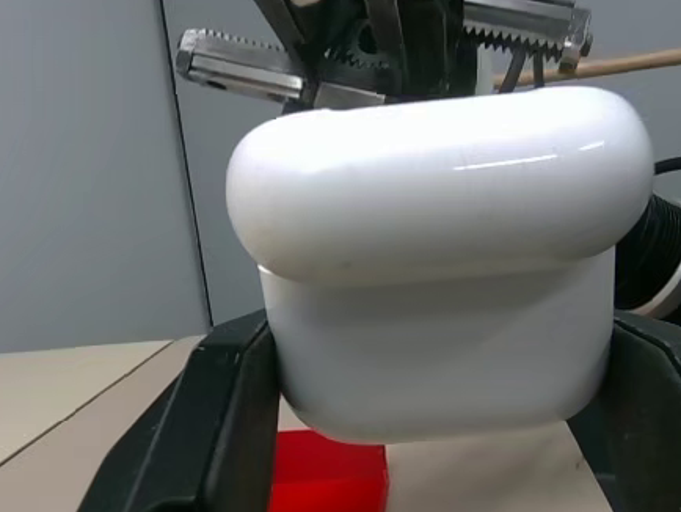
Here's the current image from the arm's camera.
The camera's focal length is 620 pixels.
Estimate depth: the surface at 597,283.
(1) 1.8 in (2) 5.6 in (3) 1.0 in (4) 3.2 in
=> 4
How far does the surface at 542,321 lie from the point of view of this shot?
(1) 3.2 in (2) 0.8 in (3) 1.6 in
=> 1
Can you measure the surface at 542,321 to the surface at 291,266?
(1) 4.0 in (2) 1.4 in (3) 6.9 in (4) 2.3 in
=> 2
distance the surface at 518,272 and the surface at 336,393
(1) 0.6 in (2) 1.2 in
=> 2
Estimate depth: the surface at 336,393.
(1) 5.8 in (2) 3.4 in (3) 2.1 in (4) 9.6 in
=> 2
